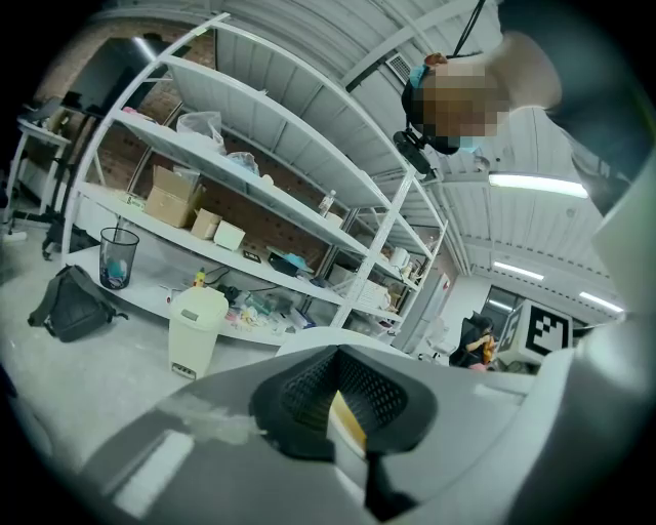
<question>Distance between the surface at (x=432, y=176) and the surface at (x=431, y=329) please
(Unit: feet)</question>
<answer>8.3</answer>
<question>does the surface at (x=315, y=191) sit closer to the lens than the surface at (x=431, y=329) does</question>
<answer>Yes.</answer>
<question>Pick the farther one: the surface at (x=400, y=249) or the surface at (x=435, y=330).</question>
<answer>surface at (x=435, y=330)</answer>
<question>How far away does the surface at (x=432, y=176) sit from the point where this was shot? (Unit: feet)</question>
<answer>5.8</answer>
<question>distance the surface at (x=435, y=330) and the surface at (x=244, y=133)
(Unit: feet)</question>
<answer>12.1</answer>
